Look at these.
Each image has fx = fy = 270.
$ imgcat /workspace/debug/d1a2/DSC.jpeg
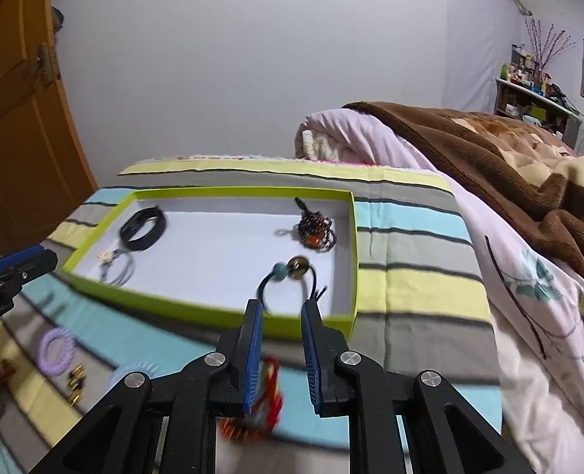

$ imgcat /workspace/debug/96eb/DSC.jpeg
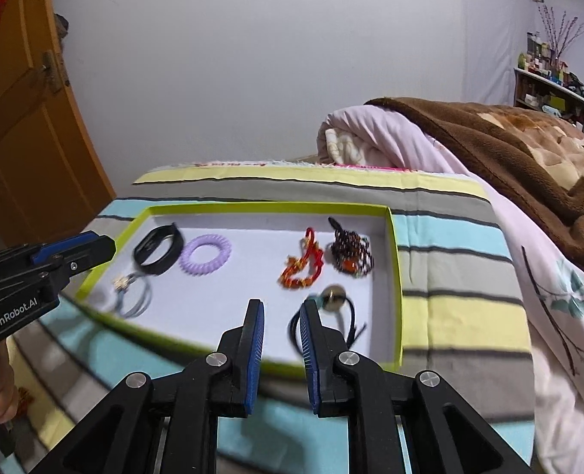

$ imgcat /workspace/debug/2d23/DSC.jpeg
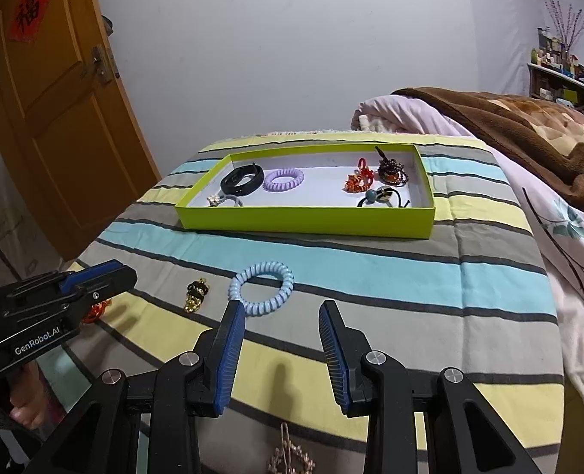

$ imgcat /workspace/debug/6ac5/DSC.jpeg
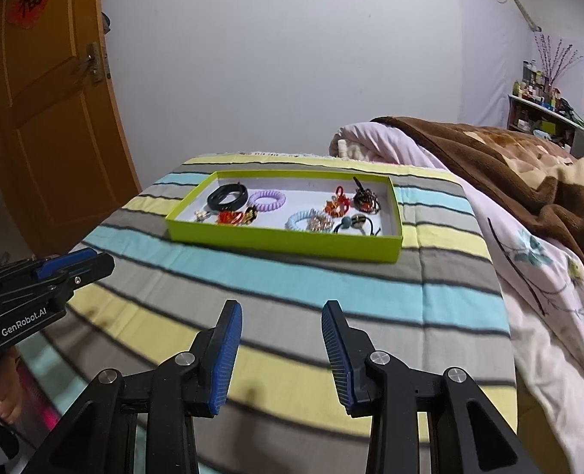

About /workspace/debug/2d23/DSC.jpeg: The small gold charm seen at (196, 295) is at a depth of 21.6 centimetres.
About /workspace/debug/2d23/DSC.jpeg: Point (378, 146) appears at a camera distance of 32.2 centimetres.
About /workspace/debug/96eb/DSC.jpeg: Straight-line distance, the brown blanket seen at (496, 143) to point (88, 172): 127.4 centimetres.
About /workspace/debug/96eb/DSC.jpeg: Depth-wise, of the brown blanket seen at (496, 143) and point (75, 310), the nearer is point (75, 310).
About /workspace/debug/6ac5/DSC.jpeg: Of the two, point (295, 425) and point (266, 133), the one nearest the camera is point (295, 425).
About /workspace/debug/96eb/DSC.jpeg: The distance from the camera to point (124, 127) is 101.4 centimetres.
